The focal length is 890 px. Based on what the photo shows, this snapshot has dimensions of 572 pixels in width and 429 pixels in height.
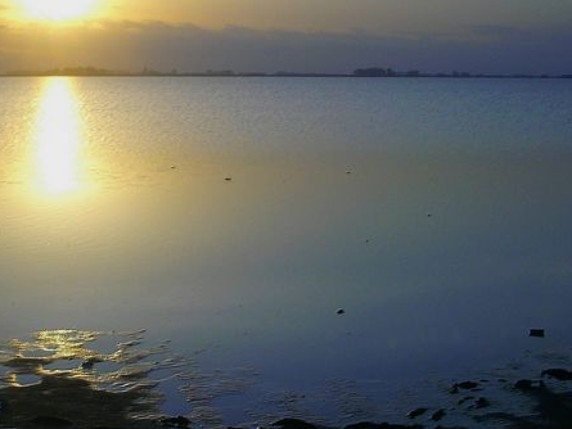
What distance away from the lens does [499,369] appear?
1351 centimetres

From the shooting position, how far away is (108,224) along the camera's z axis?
24.7 m

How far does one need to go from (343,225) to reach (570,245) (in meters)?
5.84

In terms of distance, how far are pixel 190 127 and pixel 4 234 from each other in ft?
147

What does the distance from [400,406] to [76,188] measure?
879 inches

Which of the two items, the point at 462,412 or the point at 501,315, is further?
the point at 501,315

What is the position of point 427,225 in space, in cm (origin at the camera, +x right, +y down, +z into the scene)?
(392, 30, 2536)

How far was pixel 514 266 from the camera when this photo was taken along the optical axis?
805 inches

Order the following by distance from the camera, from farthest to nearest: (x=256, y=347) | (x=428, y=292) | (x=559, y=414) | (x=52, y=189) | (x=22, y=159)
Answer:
(x=22, y=159), (x=52, y=189), (x=428, y=292), (x=256, y=347), (x=559, y=414)

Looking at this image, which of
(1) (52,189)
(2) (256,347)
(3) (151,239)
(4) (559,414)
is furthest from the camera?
(1) (52,189)

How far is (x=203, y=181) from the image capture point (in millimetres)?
34156

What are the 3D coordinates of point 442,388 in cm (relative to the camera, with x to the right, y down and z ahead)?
(217, 242, 1266)

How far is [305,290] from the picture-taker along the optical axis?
17.8 m

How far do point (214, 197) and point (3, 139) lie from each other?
2948 cm

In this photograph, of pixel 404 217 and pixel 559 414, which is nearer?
pixel 559 414

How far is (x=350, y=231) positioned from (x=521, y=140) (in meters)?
32.1

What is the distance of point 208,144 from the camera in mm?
51460

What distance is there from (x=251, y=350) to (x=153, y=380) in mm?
2059

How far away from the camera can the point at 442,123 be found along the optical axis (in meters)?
69.7

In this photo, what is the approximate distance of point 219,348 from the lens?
46.4 feet

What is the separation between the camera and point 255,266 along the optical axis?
1987cm

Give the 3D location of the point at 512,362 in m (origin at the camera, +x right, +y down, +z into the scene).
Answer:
(3.39, 2.24, 13.84)

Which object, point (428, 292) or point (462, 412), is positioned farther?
point (428, 292)
